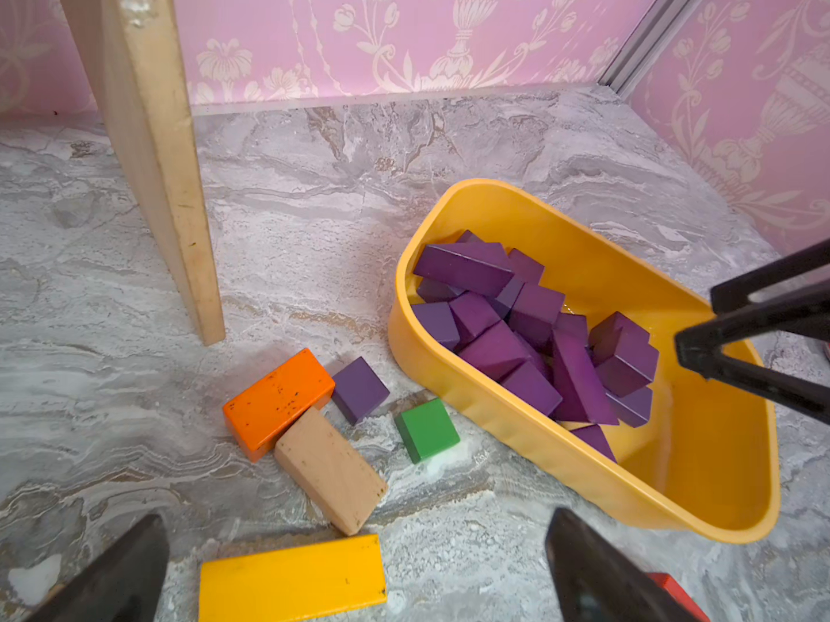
Operator: side-to-side offset of the bin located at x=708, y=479 from fingertips
(in mm) Reply in plain English.
Robot: Best guess: 223 millimeters to the right.
Operator: Please report the up or down distance, in the wrist camera image, between the gripper's pointing line and the yellow block. (in mm) Reply in plain English.
Robot: Estimate: 111 millimeters down.
Operator: Give the horizontal offset in the image from the fingertips to the yellow block. (in mm) Reply in plain English.
Robot: Roughly 33 millimeters to the left for the yellow block.
Operator: how far is the hand from the purple cube at the finger tips
(in mm) Reply in plain English.
Robot: Approximately 153 millimeters.
Operator: tcp to the bin along the approach axis, how far
(in mm) Reply in plain English.
Robot: Roughly 112 millimeters ahead of the tips.
